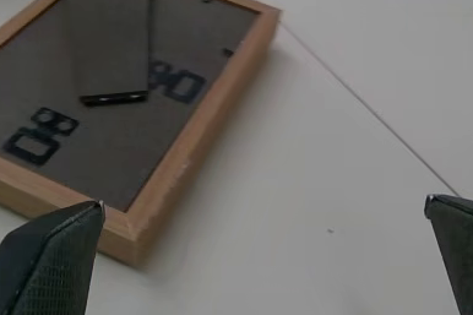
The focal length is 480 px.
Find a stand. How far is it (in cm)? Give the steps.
Pixel: (113, 23)
Opposite edges: (65, 25), (148, 27)
Apparent size = √((148 - 65)² + (27 - 25)²) = 83 px
Actual size ≈ 4.1 cm
Distance from the camera = focal length · actual size / apparent size = 480 · 4.1 / 83 = 23.7 cm
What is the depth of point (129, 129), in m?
0.206
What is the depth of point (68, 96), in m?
0.212
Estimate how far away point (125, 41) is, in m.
0.235
